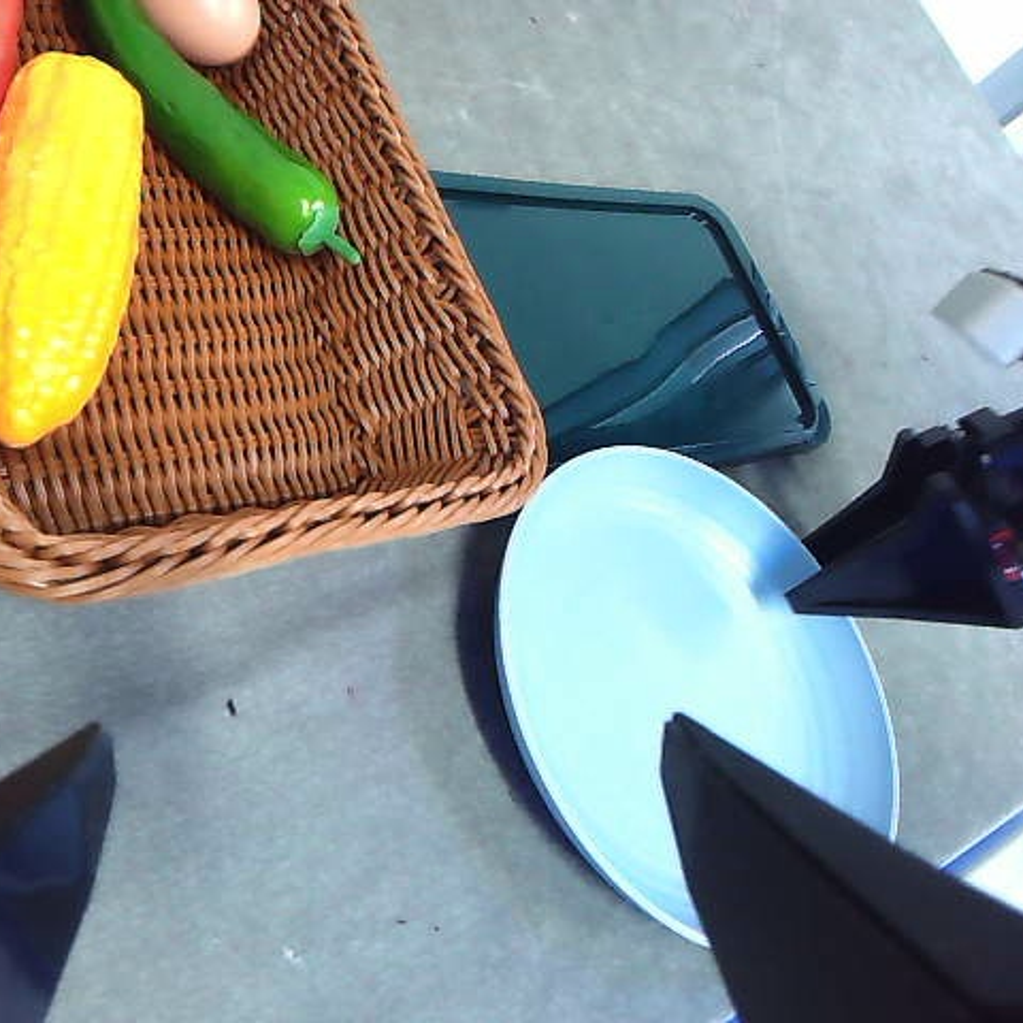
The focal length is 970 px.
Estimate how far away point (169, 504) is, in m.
0.310
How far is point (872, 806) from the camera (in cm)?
40.5
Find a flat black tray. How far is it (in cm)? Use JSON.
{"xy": [610, 280], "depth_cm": 50.1}
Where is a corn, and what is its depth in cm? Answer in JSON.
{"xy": [52, 239], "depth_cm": 27.5}
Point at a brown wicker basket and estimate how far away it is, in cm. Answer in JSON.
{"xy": [207, 544], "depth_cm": 25.1}
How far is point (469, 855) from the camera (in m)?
0.322
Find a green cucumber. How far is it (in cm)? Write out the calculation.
Position in the image: (216, 133)
Edge pixels: (186, 170), (242, 109)
Apparent span = sqrt((242 - 186)^2 + (170 - 109)^2) = 83 px
True span: about 3.1 cm
Distance = focal length * true span / apparent span = 970 * 3.1 / 83 = 36.2 cm
